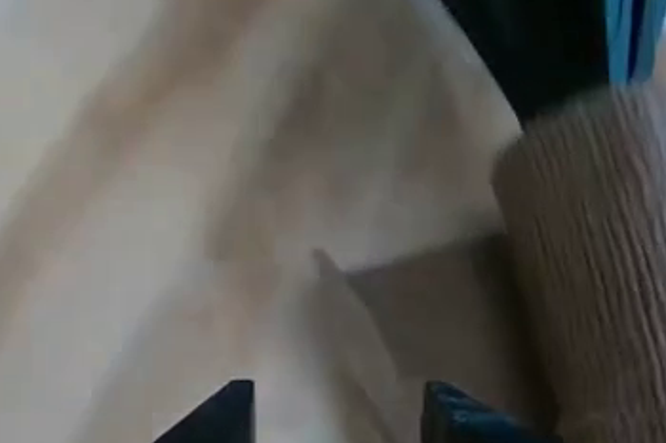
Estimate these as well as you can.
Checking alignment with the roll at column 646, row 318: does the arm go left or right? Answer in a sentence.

In this image, the roll at column 646, row 318 sits on the gripper's right.

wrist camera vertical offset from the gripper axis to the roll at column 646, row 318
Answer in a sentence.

The tool-frame vertical offset from the gripper line to the roll at column 646, row 318 comes out to 1.0 centimeters up.

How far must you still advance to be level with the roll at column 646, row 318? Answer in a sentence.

The gripper's remaining advance to be level with the roll at column 646, row 318 is 1.7 centimeters.

